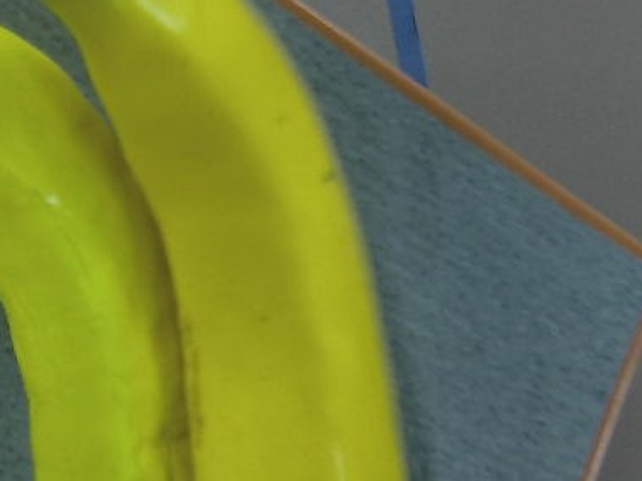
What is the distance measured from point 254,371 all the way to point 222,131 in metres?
0.045

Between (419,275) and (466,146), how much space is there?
37 millimetres

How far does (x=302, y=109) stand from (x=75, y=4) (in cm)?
4.9

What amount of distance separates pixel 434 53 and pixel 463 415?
13.7 cm

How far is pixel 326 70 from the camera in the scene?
197mm

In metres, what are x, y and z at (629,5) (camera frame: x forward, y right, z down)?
(0.329, 0.125, -0.096)

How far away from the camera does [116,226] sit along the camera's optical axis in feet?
0.493

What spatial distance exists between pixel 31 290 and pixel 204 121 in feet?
0.159

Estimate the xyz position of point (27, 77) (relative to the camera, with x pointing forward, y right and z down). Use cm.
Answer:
(14.4, -5.5, -3.1)

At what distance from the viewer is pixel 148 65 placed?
0.455 feet

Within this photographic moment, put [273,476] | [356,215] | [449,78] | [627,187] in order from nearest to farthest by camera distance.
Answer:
1. [273,476]
2. [356,215]
3. [449,78]
4. [627,187]

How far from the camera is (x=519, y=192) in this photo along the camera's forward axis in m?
0.215

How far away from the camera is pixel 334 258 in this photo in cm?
15.2

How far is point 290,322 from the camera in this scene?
14.5 cm

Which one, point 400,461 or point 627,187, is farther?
point 627,187

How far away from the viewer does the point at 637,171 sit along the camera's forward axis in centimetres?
32.1

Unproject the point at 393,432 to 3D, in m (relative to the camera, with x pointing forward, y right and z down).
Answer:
(0.159, 0.014, 0.038)

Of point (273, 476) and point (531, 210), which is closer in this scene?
point (273, 476)

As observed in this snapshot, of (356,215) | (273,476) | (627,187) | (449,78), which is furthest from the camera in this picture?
(627,187)

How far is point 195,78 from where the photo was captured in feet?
0.461

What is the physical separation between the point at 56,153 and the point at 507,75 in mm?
198

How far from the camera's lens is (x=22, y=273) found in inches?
5.90
